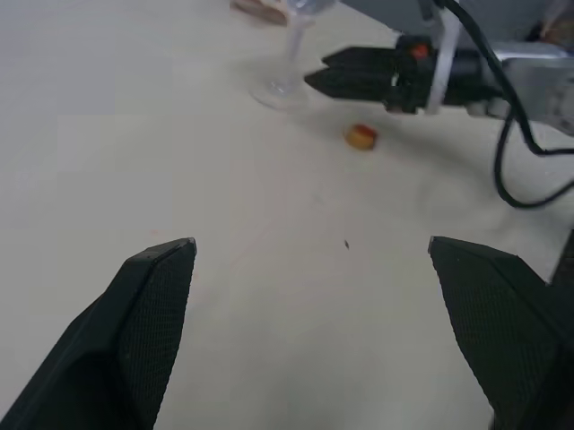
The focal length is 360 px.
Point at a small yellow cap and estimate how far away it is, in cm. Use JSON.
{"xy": [361, 136], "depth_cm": 33.8}
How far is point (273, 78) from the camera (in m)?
0.394
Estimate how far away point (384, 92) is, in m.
0.283
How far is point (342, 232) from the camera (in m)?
0.259
